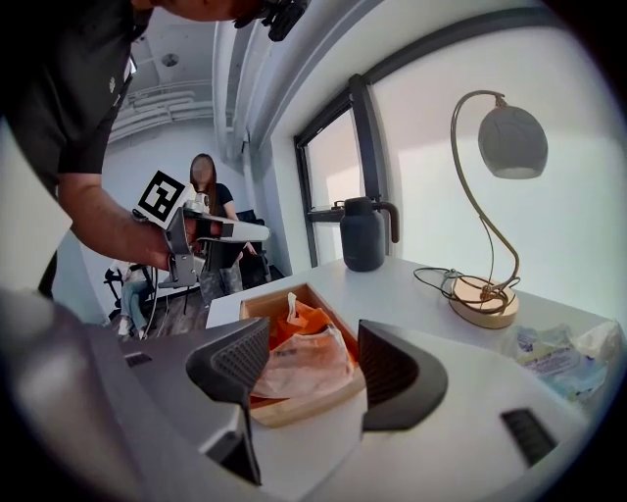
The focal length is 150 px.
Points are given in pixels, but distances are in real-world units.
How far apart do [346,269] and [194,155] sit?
2.64m

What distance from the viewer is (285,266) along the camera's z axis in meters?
1.85

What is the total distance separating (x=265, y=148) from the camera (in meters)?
1.44

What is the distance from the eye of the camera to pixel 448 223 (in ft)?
1.80

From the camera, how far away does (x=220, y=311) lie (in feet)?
1.09

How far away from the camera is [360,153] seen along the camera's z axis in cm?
82.4

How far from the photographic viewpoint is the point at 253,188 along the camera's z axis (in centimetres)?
180.2

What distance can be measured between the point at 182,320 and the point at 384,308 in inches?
86.65

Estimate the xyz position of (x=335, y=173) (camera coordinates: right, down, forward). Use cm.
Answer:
(18.0, -61.3, 109.1)

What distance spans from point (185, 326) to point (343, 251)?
1.98 metres

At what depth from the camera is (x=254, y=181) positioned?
1.87m

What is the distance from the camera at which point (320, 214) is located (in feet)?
4.48

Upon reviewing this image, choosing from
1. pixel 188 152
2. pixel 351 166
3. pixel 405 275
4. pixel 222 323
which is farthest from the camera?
pixel 188 152

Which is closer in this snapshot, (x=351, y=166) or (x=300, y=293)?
(x=300, y=293)

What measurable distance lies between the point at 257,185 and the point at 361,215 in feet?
6.36

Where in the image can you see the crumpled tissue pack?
(299,366)

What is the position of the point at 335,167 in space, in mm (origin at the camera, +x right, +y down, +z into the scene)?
(178, -650, 1065)

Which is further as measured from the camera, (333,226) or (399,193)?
(333,226)
